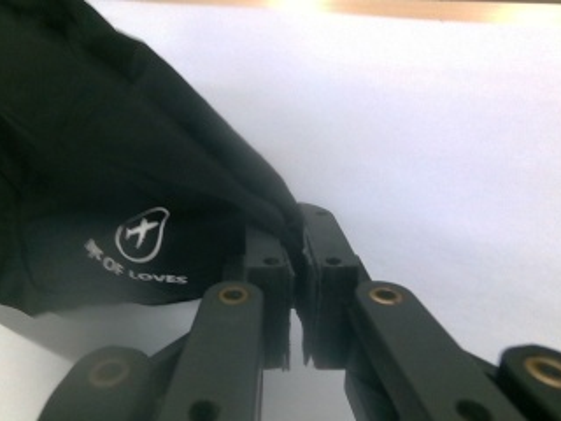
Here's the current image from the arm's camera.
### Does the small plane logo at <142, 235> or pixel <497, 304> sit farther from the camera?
pixel <497, 304>

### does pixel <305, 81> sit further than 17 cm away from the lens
Yes.

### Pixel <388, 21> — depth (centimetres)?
About 38.9 cm.

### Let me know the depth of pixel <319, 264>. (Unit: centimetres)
It's roughly 8.1 cm from the lens.

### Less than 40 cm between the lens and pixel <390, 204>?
Yes.

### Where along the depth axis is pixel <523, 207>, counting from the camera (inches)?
8.5 in from the camera.

